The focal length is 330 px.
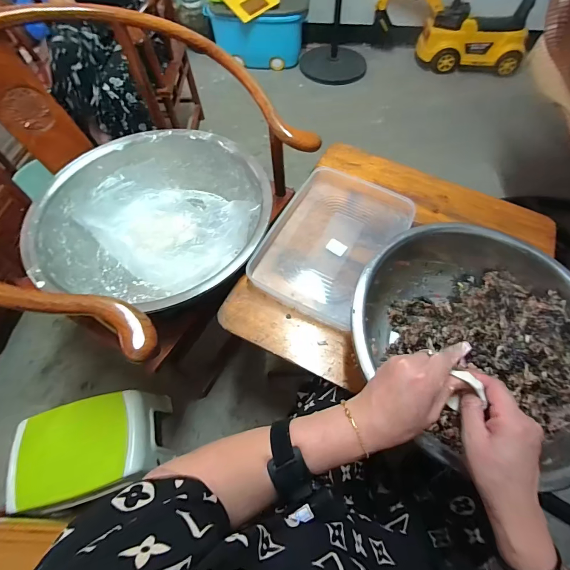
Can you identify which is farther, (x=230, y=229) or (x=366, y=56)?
(x=366, y=56)

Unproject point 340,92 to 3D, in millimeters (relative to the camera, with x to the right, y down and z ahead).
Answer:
(333, -1138, 1849)

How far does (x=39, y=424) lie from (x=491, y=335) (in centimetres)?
101.4

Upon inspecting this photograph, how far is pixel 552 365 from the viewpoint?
489mm

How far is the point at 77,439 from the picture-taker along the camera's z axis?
2.816 feet

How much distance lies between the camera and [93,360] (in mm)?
1107

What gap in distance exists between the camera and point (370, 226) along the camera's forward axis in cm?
70.2

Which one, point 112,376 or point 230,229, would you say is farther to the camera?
point 112,376

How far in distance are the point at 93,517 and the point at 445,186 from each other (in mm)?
879

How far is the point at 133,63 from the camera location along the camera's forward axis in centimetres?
78.1

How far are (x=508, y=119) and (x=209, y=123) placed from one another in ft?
5.140

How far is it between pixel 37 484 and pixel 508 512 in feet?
3.072

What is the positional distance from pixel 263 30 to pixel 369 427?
6.846 feet

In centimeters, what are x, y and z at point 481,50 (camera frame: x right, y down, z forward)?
(118.3, -141.0, 181.4)

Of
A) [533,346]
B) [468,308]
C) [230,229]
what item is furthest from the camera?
[230,229]

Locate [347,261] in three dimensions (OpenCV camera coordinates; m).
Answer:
(0.131, -0.051, 0.675)

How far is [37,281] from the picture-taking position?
64.4cm

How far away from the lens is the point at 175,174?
0.899 metres

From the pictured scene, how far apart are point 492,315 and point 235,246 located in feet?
1.741

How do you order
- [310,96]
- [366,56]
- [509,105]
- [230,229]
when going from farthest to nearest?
[366,56], [310,96], [509,105], [230,229]

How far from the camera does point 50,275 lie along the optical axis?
0.666m

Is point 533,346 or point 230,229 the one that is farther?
point 230,229

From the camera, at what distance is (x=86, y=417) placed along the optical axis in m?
0.877
